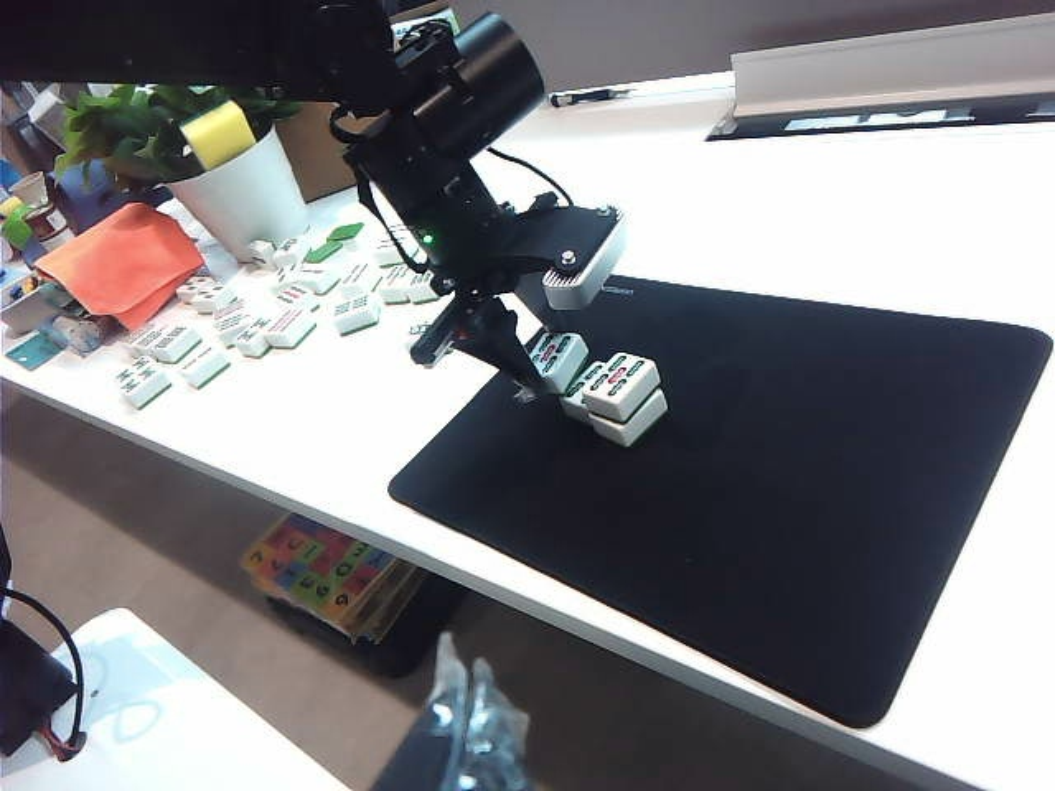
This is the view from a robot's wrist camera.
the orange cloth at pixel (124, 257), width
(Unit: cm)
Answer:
15.5
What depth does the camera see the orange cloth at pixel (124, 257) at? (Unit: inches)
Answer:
37.0
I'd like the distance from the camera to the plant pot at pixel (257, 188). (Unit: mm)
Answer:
928
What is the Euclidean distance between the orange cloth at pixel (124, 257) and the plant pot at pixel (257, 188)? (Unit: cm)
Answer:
19.0
